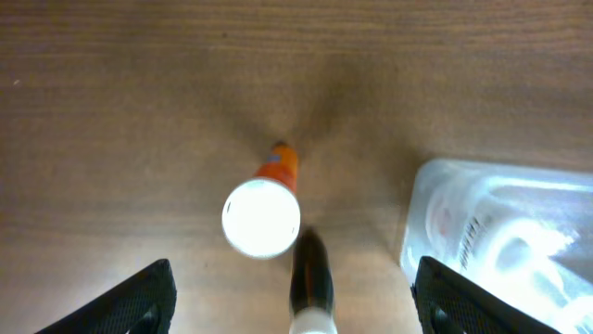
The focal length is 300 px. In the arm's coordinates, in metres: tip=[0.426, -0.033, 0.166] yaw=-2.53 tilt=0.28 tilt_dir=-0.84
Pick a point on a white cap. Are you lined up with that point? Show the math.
White cap: at (260, 210)
Spot straight below the gripper: (298, 230)
Offset right in the image ≈ -0.017 m
Offset up in the image ≈ 0.009 m
Image right, in the arm's axes = (cos(yaw), sin(yaw)) = (cos(-2.53), sin(-2.53)) = (-0.819, -0.574)
Image up, in the arm's axes = (-sin(yaw), cos(yaw)) = (0.574, -0.819)
Move = offset right × image right + offset up × image up = -0.017 × (-0.819, -0.574) + 0.009 × (0.574, -0.819) = (0.019, 0.002) m
Goal = tip + move = (0.426, -0.033) + (0.019, 0.002) = (0.445, -0.031) m
Length of the move = √(0.019² + 0.002²) = 0.019 m
Lined up (within 0.02 m)? 0.019 < 0.02, so yes
